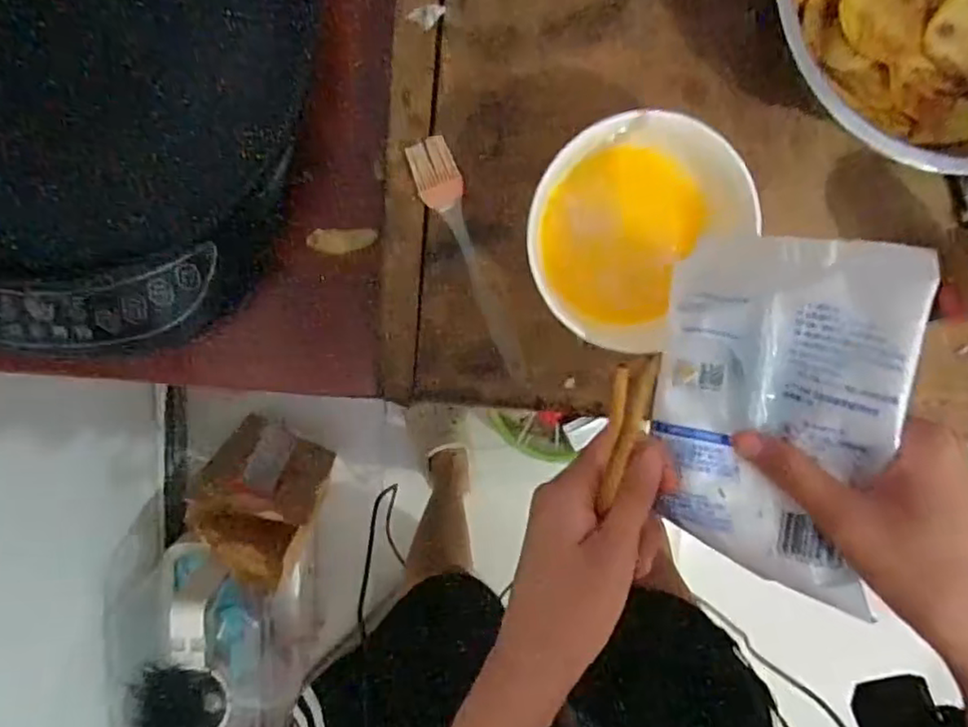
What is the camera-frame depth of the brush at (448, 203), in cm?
40.9
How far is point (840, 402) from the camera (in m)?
0.278
